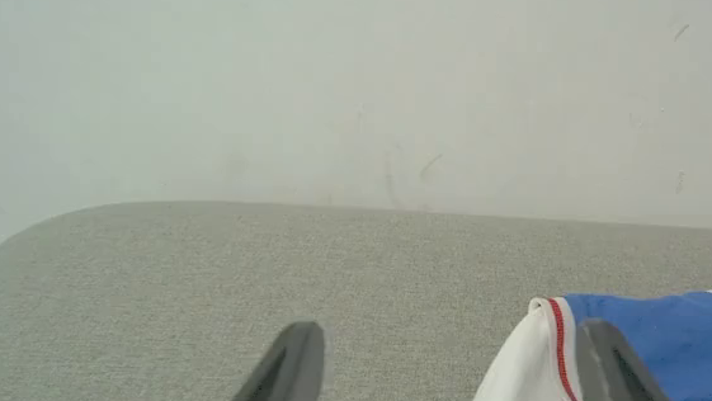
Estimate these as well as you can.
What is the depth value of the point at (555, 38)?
503 mm
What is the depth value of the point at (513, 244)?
400 mm
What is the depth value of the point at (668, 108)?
506 mm
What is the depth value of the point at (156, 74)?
592 mm
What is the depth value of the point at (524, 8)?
497 mm
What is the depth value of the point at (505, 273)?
362 mm
